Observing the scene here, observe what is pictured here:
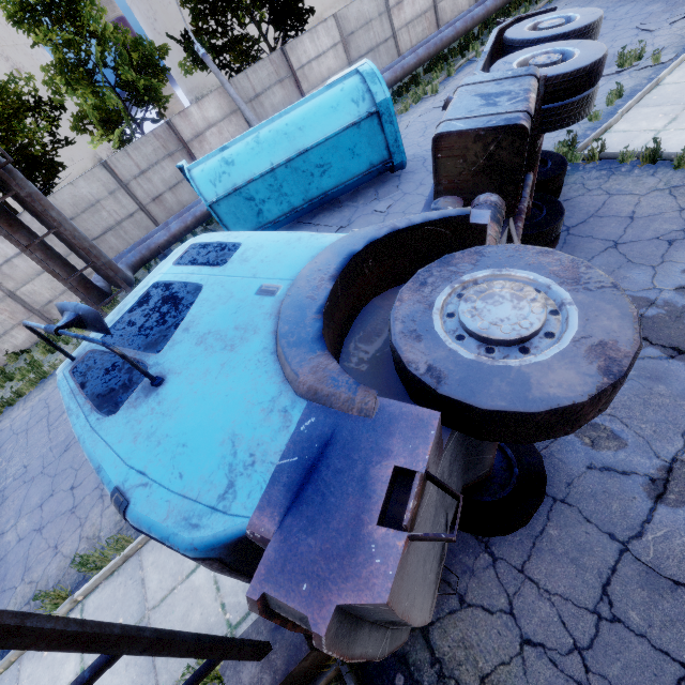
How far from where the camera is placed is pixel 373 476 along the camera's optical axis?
4.76ft

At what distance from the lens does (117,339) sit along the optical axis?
309 cm

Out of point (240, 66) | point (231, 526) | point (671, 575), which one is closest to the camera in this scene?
point (231, 526)

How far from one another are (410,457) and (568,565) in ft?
9.72

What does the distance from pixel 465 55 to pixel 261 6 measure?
10509mm

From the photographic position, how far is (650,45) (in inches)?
363

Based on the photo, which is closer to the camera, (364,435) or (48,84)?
(364,435)

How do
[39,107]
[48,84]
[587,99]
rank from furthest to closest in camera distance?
[48,84]
[39,107]
[587,99]

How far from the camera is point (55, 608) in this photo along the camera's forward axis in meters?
5.01

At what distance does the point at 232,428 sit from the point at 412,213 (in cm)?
803

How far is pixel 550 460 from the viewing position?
3.81m

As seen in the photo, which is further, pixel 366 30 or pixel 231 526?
pixel 366 30

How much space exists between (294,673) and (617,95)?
12.2m

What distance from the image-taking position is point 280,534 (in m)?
1.39

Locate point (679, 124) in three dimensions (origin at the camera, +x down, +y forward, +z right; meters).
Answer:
(-4.22, 6.63, 6.51)

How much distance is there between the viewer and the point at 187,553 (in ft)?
4.90

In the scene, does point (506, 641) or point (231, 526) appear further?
point (506, 641)

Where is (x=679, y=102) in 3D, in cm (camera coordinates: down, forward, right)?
(-497, 709, 697)

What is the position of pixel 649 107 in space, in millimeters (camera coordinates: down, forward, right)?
(-5075, 7398, 6624)

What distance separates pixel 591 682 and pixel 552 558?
2.77 feet

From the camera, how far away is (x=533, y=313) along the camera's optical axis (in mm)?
1820

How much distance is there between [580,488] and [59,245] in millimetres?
17193

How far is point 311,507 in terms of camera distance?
1.43m
